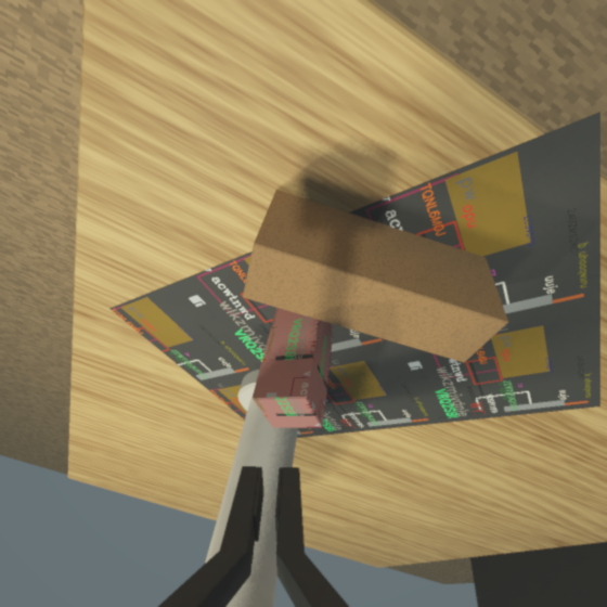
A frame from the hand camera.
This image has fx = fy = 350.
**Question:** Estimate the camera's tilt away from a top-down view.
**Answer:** 46°

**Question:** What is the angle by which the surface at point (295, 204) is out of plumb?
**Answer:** 0°

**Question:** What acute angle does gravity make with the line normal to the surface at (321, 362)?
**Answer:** 90°

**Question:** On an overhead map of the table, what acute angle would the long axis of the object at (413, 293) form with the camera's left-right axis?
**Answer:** 15°

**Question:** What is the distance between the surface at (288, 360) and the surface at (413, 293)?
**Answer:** 8 cm

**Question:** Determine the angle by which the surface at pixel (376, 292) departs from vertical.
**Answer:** 90°

